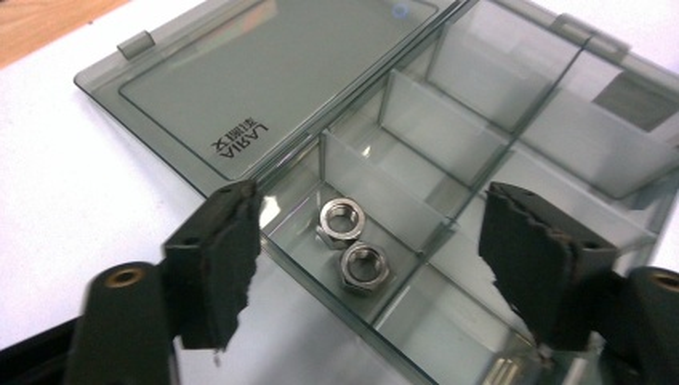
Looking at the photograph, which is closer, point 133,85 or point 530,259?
point 530,259

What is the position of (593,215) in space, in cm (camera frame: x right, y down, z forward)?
(10.5, 0.9, 14.2)

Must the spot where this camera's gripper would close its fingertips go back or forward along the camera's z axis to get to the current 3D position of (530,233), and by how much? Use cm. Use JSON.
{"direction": "back", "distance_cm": 3.5}

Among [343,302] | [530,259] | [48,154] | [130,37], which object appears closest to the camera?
[530,259]

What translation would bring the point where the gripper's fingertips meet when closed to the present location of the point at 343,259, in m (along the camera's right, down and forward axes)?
(-0.008, 0.022, 0.039)

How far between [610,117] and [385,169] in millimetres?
107

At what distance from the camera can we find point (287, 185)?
0.177 metres

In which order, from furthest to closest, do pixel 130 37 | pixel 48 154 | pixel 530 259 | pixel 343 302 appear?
pixel 130 37 → pixel 48 154 → pixel 343 302 → pixel 530 259

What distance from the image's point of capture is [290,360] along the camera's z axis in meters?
0.143

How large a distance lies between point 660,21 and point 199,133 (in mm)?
337

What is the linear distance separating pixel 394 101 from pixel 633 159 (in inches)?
4.61

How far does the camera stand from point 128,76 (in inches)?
7.91

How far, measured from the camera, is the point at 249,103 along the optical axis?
0.199 m

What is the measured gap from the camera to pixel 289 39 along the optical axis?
8.87 inches

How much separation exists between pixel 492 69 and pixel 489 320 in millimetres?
126

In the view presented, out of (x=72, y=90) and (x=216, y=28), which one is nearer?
(x=72, y=90)

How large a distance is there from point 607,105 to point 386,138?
5.15 inches

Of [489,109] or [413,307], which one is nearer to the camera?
[413,307]

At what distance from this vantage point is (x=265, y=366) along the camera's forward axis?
142mm

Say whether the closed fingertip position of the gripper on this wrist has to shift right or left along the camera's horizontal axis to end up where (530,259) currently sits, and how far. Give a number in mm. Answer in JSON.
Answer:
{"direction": "right", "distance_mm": 34}

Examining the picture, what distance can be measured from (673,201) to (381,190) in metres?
0.120

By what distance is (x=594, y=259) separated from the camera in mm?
66

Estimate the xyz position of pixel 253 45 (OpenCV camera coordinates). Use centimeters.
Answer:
(-5.5, -9.4, 22.1)

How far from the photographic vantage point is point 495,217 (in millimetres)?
93

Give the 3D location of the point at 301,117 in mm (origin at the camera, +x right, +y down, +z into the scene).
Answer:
(-21, -42, 195)

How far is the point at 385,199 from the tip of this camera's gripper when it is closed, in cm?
3.7

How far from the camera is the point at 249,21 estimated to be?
23.1cm
